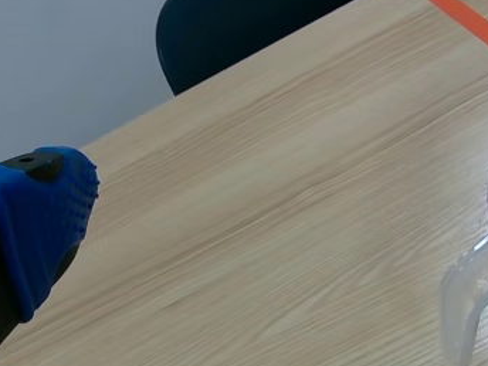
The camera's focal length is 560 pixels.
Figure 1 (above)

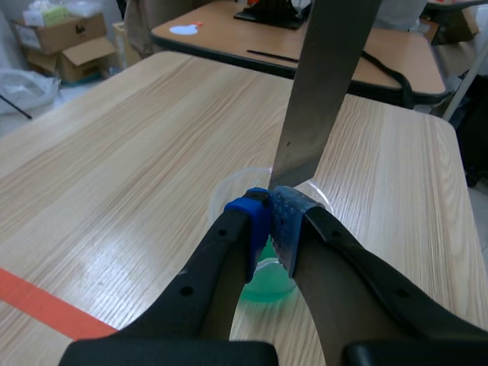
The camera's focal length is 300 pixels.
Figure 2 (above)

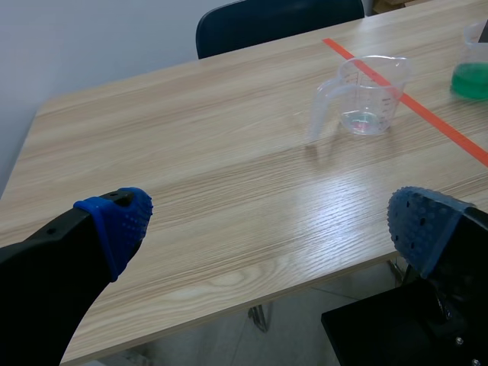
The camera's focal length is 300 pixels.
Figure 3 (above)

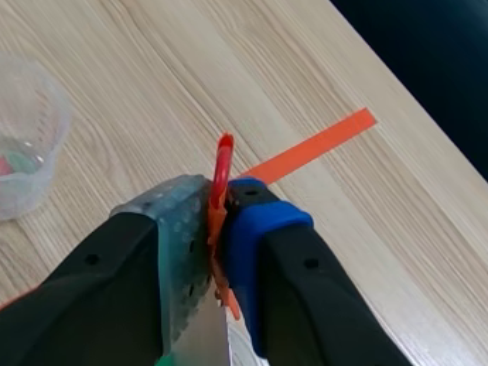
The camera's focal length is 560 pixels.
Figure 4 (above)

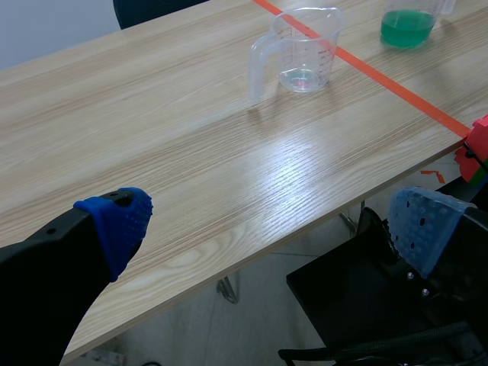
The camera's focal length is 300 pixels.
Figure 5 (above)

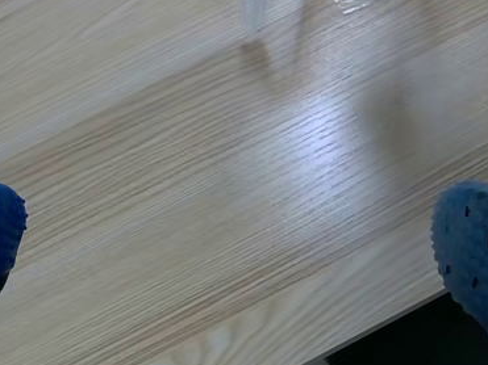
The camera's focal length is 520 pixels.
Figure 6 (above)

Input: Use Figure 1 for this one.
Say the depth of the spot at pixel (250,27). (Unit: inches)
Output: about 24.5 inches
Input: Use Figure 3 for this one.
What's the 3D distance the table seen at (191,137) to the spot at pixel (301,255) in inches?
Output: about 10.9 inches
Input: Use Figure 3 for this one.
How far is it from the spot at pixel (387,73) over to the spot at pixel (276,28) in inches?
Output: about 16.5 inches
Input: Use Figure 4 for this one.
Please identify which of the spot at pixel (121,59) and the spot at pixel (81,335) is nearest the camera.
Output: the spot at pixel (81,335)
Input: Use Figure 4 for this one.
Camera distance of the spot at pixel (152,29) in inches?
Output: about 20.6 inches
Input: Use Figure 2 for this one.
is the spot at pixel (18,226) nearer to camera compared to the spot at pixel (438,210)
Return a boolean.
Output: true
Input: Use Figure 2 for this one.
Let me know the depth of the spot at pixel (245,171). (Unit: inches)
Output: about 10.0 inches
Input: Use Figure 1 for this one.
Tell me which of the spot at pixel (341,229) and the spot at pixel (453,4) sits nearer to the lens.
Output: the spot at pixel (341,229)
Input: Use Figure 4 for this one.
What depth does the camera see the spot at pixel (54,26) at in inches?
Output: about 19.4 inches
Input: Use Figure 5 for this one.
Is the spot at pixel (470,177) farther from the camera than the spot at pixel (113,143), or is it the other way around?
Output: the spot at pixel (113,143)
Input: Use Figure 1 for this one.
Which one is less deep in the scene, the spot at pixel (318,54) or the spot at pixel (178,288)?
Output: the spot at pixel (178,288)
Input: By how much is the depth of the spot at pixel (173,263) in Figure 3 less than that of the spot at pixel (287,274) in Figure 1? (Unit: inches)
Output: 3.0 inches
